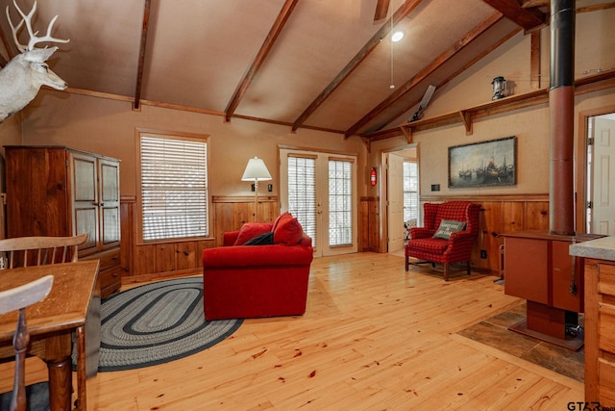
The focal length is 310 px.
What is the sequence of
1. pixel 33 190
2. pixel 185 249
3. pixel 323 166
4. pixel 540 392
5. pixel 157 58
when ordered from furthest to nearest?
1. pixel 323 166
2. pixel 185 249
3. pixel 157 58
4. pixel 33 190
5. pixel 540 392

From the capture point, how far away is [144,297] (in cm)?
353

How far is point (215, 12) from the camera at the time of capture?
3.24 meters

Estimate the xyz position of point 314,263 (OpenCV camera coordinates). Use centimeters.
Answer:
(13, 103, 545)

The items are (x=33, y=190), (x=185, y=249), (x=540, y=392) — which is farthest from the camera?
(x=185, y=249)

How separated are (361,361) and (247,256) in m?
1.26

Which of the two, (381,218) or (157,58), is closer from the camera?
(157,58)

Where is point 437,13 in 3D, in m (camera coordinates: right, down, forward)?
(1.60, -2.35, 3.75)

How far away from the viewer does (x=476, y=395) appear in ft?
5.79

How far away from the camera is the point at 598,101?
11.7 ft

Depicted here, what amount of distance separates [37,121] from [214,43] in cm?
235

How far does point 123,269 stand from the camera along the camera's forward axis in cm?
423

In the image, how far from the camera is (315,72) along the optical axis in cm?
446

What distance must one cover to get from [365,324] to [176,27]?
364 centimetres

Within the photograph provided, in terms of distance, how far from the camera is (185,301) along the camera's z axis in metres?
3.39

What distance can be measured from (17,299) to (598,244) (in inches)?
91.6

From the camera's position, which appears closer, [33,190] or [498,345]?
[498,345]

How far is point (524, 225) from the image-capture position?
4195 mm

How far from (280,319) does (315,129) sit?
405cm

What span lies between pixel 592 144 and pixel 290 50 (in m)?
3.86

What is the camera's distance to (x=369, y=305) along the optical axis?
10.6 feet

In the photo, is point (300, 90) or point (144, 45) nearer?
point (144, 45)

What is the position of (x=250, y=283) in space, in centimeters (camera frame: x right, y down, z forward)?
(-53, 72, 282)
